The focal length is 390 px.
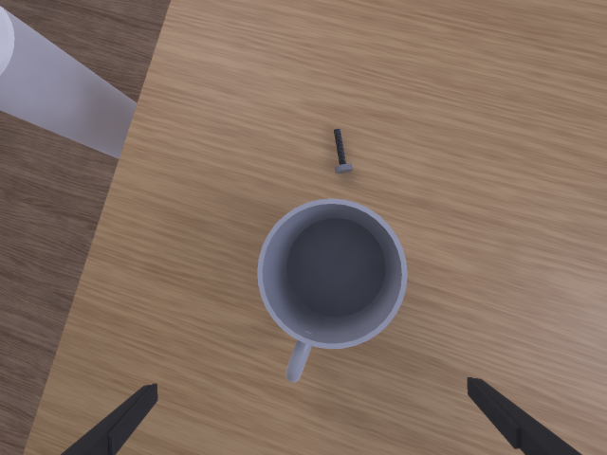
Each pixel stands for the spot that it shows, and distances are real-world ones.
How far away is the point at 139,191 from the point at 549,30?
1.211 feet

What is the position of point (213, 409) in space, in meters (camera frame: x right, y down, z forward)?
(-0.075, 0.152, 0.327)

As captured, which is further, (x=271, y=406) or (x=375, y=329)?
(x=271, y=406)

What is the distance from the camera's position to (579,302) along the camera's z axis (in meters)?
0.301

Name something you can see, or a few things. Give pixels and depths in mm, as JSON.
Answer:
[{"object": "bolt", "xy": [340, 154], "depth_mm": 320}, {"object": "mug", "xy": [331, 277], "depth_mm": 319}]

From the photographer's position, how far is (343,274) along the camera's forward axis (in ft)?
1.044

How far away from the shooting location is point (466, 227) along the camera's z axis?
314mm

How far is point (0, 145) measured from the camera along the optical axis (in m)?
1.368

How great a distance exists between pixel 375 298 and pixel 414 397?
0.276ft

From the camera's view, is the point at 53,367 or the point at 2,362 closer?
the point at 53,367

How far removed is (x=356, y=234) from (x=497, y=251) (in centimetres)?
11.2

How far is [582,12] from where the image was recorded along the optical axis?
0.315 meters

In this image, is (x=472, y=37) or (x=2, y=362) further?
(x=2, y=362)

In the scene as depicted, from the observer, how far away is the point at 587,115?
30.9 centimetres

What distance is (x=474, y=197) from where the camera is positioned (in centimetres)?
31.5

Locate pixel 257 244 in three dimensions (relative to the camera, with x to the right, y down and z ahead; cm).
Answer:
(-3.9, 1.4, 33.2)

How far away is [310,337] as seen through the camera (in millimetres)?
228

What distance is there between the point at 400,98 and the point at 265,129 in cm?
11.7
